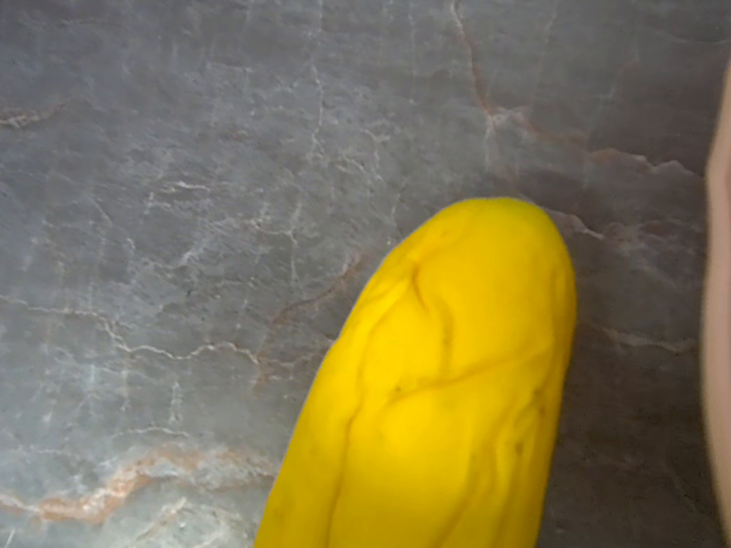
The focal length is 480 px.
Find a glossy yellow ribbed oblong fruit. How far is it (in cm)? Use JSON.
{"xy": [403, 513], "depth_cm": 7.6}
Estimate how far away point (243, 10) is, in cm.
13.8
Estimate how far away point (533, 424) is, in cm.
7.9
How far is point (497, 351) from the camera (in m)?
0.079
